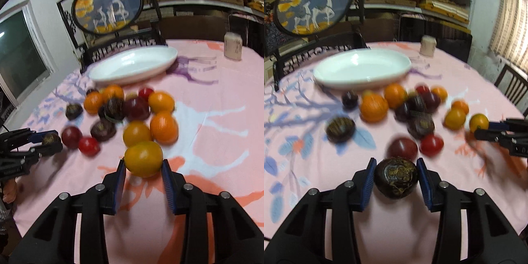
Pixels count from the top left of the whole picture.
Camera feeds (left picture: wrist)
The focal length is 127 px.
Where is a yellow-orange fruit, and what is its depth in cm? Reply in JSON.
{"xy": [144, 158], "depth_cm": 10.8}
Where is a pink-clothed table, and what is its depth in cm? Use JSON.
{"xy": [239, 141], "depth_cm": 13.0}
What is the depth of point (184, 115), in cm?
18.1
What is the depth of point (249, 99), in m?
0.166
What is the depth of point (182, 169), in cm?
13.2
